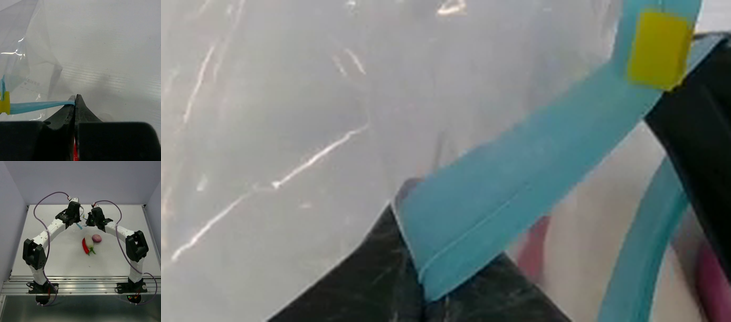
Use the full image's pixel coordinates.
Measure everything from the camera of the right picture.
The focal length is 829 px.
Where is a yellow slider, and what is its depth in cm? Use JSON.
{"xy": [655, 47], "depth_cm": 16.0}
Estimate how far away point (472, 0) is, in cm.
34.3
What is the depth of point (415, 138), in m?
0.336
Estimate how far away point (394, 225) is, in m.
0.119
